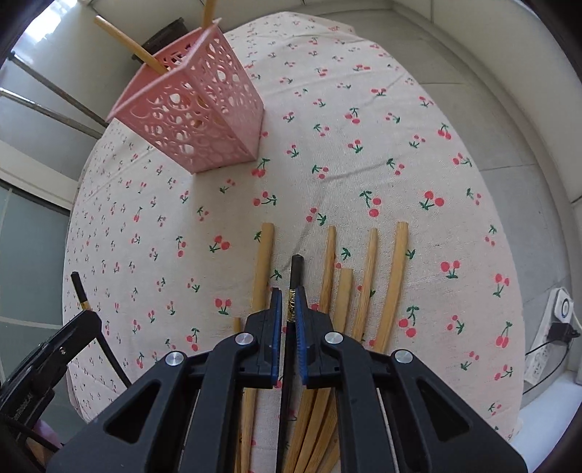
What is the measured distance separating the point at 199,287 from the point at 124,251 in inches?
4.84

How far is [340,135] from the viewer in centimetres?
15.2

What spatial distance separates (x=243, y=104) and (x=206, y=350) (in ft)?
0.613

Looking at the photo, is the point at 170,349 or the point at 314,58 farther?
the point at 314,58

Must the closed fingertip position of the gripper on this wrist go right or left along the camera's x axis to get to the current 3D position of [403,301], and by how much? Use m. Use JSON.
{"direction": "right", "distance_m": 0.066}

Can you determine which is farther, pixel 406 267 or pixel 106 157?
pixel 106 157

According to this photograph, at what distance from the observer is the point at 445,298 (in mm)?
106

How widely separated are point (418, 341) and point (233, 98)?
19.6cm

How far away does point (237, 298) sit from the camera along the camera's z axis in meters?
0.146

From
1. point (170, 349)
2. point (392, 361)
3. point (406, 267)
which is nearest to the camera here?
point (392, 361)

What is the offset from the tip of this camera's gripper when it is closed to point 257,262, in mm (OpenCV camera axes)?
(-21, -22, 17)

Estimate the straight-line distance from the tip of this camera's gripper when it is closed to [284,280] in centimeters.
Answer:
1.6

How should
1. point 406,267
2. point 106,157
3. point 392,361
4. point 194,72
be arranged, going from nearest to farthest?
point 392,361
point 194,72
point 406,267
point 106,157

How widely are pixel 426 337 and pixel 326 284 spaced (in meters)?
0.071

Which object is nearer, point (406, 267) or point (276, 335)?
point (276, 335)

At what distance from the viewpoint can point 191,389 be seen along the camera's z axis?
2.38 inches

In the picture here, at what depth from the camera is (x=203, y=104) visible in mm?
106

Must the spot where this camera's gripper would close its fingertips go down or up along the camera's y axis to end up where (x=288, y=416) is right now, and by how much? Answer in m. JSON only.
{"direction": "down", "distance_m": 0.080}

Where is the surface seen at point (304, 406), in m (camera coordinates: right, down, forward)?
(0.011, 0.103, 0.111)

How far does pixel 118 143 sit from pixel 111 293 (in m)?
0.252

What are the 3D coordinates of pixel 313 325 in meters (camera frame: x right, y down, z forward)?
(0.011, 0.035, 0.088)

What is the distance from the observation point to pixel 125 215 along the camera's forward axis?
216 mm

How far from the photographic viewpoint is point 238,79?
0.135 m

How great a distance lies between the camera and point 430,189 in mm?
123

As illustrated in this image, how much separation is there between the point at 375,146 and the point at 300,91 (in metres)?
0.095

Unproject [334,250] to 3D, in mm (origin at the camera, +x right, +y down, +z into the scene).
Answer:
(29, 6, 135)

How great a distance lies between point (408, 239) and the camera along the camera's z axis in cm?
12.2
